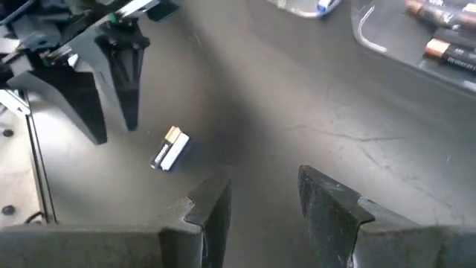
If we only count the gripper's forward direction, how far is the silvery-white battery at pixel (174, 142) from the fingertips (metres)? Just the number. 0.144
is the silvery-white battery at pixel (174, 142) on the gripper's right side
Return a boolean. false
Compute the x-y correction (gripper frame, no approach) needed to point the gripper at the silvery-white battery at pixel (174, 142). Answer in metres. left by 0.080, down by 0.042
